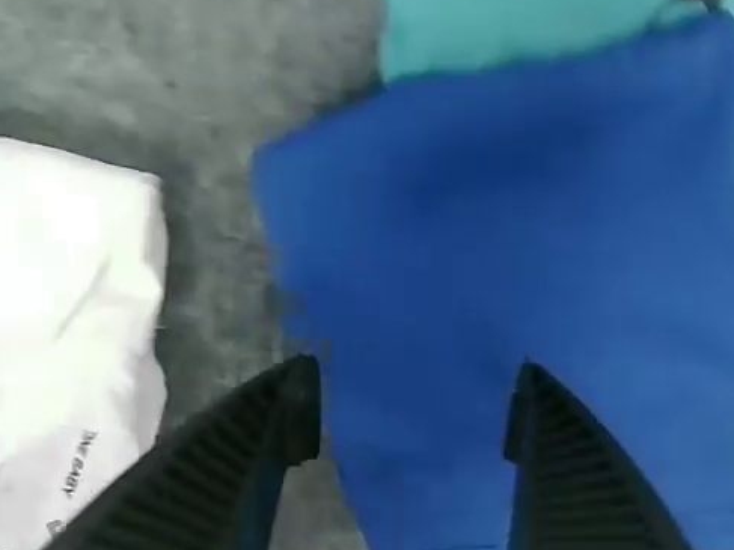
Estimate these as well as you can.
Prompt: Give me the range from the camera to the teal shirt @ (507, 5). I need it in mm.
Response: 199 millimetres or so.

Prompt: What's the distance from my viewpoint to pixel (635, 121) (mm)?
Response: About 197 millimetres.

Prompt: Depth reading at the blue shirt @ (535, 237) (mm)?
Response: Around 192 millimetres.

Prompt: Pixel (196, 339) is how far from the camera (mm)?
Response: I'd estimate 224 millimetres.

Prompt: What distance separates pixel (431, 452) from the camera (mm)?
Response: Close to 202 millimetres.

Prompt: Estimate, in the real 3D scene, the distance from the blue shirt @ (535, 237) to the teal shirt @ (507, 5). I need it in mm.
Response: approx 69 millimetres

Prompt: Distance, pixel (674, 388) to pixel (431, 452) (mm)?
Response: Best guess: 73 millimetres.

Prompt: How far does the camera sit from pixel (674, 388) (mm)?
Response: 199 millimetres.

